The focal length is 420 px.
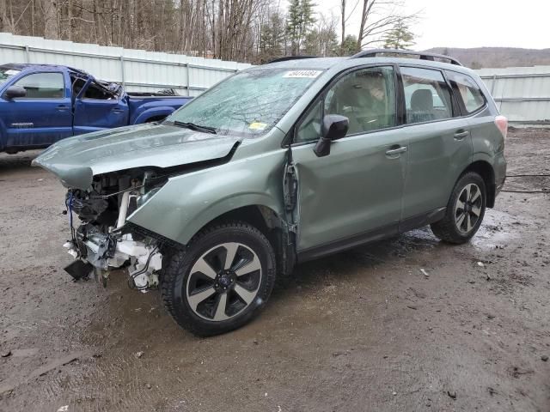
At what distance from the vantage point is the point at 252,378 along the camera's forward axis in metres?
2.53

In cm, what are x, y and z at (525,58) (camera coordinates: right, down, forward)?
(2945, -1733, 4984)

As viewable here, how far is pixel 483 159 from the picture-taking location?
14.7 feet

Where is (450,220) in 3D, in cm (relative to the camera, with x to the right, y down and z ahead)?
(184, 15, 444)

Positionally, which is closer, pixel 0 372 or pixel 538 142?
pixel 0 372

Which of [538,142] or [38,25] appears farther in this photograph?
[38,25]

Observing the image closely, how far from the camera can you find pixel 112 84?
30.1 ft

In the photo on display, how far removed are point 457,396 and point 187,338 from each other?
1.71 m

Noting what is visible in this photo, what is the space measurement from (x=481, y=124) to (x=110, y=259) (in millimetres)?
3841

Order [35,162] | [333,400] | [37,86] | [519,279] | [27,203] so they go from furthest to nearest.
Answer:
[37,86] → [27,203] → [519,279] → [35,162] → [333,400]

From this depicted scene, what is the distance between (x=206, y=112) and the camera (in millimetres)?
3652

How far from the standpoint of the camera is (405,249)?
4.63m

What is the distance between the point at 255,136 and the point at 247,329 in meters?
1.36

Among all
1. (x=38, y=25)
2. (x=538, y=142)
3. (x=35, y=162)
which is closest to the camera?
(x=35, y=162)

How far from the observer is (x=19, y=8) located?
1041 inches

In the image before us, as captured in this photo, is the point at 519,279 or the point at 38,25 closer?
the point at 519,279

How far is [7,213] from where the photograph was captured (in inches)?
215

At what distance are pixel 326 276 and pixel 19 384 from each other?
244 centimetres

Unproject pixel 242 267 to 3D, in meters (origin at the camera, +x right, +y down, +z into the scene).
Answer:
(-0.22, 0.42, 2.90)

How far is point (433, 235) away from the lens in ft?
16.7

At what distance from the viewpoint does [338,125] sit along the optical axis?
2930 millimetres

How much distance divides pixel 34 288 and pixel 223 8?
81.5 ft

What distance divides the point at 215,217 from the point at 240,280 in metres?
0.54
